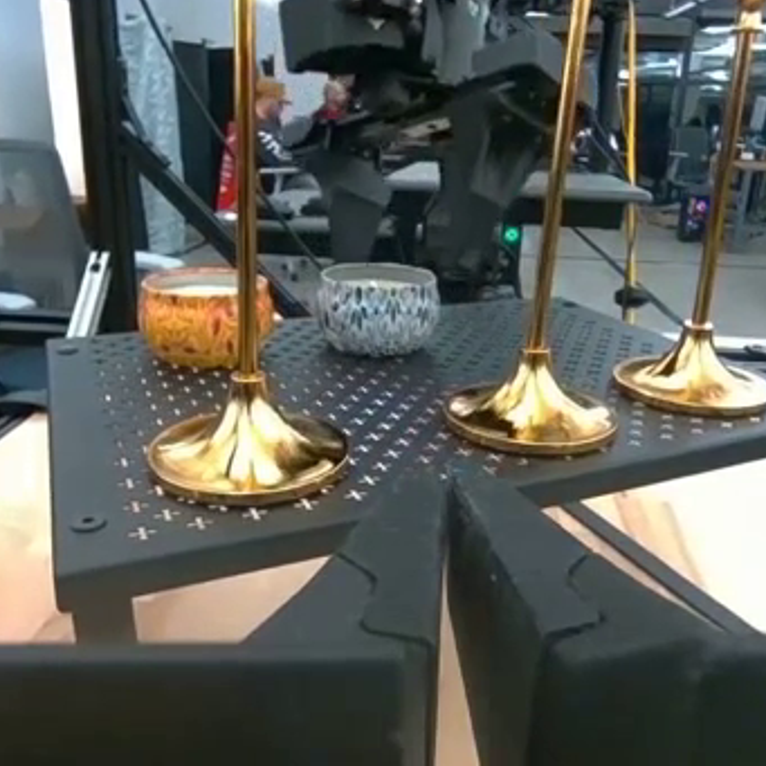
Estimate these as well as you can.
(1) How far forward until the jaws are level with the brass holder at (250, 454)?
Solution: approximately 11 cm
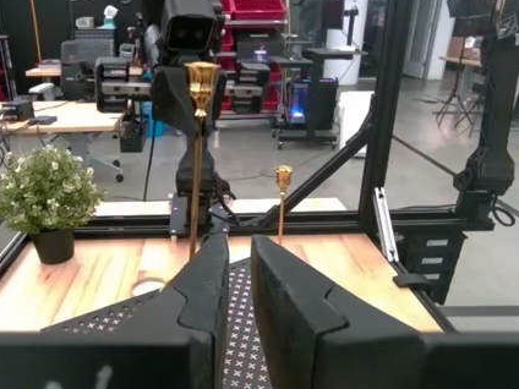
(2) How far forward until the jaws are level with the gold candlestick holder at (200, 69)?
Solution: approximately 25 cm
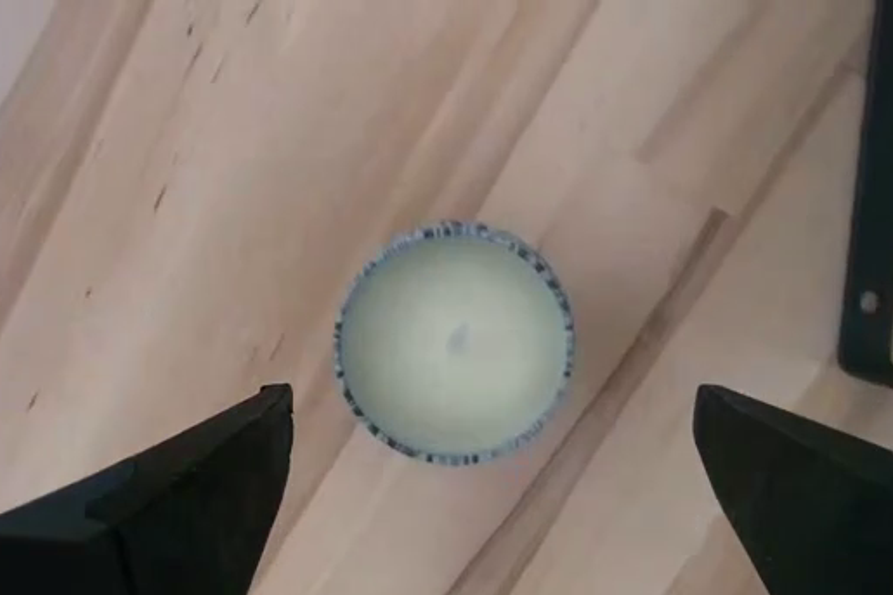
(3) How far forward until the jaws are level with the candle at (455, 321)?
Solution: approximately 3 cm
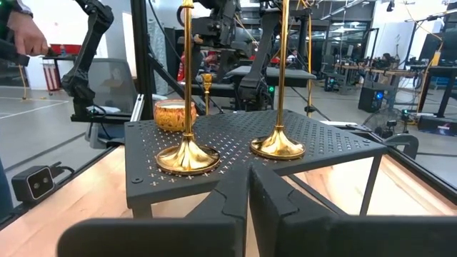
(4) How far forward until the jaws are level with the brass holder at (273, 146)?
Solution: approximately 15 cm
